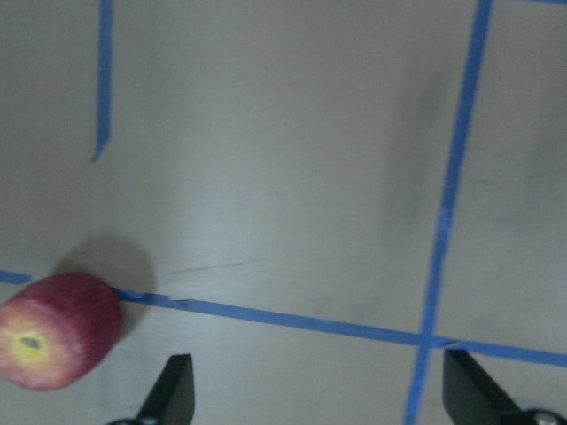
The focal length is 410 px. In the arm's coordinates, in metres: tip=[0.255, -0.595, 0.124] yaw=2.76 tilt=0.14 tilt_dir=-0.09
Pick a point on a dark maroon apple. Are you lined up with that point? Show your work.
Dark maroon apple: pixel (62, 323)
Going straight down, the gripper lands at: (327, 268)
Error right in the picture ≈ -0.166 m
Error up in the picture ≈ -0.025 m
Picture right, in the arm's axes = (cos(yaw), sin(yaw)) = (cos(2.76), sin(2.76)) = (-0.928, 0.372)
Picture up, in the arm's axes = (-sin(yaw), cos(yaw)) = (-0.372, -0.928)
Move = error right × picture right + error up × picture up = -0.166 × (-0.928, 0.372) + (-0.025) × (-0.372, -0.928) = (0.163, -0.039) m
Goal = tip + move = (0.255, -0.595) + (0.163, -0.039) = (0.418, -0.634) m
Length of the move = √(0.163² + (-0.039)²) = 0.168 m
Lined up (within 0.02 m)? 0.168 ≥ 0.02, so no
